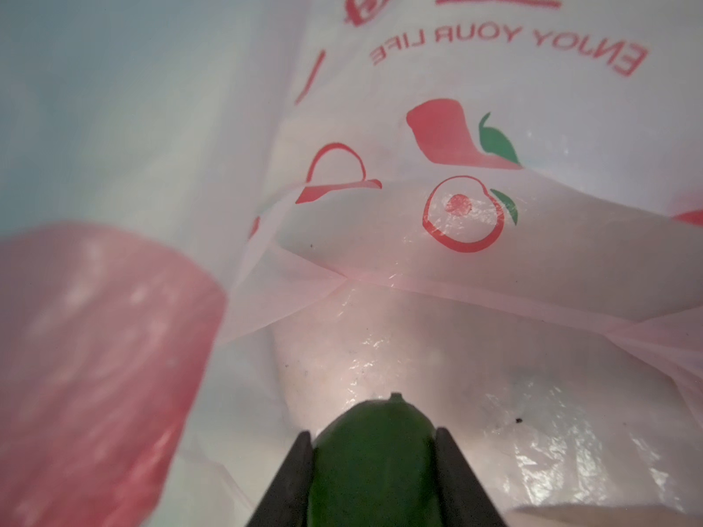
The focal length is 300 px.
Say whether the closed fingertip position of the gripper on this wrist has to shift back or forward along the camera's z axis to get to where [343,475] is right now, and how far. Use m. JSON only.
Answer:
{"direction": "back", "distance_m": 0.019}

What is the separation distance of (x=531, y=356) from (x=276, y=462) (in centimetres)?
19.1

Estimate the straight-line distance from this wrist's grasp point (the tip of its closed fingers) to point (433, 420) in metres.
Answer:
0.103

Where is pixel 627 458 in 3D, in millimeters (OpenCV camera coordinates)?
(133, 88, 135)

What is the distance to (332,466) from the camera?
77 mm

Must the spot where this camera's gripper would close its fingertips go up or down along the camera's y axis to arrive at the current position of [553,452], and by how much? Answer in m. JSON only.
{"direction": "down", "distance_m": 0.039}

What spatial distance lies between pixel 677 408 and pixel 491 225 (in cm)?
12.1

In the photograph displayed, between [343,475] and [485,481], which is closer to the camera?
[343,475]

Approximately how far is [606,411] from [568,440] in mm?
23

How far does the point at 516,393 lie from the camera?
162mm

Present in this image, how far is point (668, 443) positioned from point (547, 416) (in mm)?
49

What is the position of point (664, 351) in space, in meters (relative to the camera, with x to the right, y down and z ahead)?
(0.154, 0.040, 0.138)

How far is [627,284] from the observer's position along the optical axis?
150mm

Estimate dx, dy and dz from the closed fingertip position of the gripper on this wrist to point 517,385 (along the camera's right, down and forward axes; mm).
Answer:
(89, 12, 69)

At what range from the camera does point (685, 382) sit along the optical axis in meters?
0.132

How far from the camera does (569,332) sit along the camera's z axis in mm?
157

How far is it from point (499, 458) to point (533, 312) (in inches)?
3.08

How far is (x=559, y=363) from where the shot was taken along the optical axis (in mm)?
156

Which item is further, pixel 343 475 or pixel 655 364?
pixel 655 364

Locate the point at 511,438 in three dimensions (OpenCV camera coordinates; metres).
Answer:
(0.089, 0.090, 0.158)

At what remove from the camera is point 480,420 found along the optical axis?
16.7 cm

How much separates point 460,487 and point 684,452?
0.144m

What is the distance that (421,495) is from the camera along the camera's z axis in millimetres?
72

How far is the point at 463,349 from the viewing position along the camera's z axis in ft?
0.589
